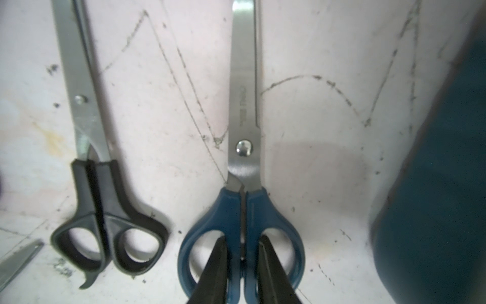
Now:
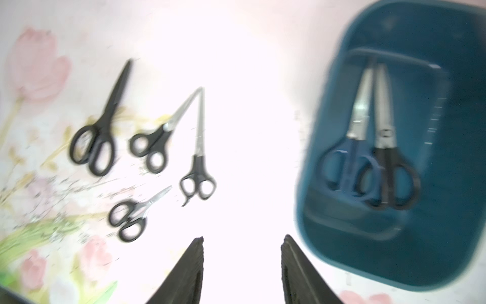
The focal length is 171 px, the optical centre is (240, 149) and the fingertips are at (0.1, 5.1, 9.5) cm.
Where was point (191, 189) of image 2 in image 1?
[96, 254]
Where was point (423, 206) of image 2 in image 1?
out of view
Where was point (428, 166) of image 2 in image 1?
out of view
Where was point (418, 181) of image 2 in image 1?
out of view
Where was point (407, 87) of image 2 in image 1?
out of view
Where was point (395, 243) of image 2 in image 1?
out of view
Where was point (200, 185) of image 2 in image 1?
[118, 241]
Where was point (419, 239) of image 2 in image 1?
out of view
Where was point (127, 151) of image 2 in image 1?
out of view
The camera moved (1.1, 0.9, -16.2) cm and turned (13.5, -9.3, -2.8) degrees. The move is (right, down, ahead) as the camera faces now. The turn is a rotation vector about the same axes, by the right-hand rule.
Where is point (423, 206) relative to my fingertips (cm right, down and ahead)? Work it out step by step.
Match in image 1: out of view, so can't triangulate
Depth by eye ≈ 20.0 cm
Right of the camera ≈ 21.5 cm
Down from the camera ≈ 6.3 cm
From the fingertips = (right, down, depth) − fingertips = (21.5, 6.3, 20.0) − (0.1, 5.1, 9.5) = (21.4, 1.2, 10.5) cm
Between the fingers? no
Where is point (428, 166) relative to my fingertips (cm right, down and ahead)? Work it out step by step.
Match in image 1: out of view, so can't triangulate
Depth by eye ≈ 20.4 cm
Right of the camera = (x − centre x) × depth ÷ focal length = (428 − 240) × 20.4 ÷ 171 = 22.4 cm
Down from the camera = (y − centre y) × depth ÷ focal length = (166 − 149) × 20.4 ÷ 171 = 2.0 cm
From the fingertips = (right, down, depth) − fingertips = (22.4, 2.0, 20.4) − (0.1, 5.1, 9.5) = (22.3, -3.1, 10.9) cm
Between the fingers? no
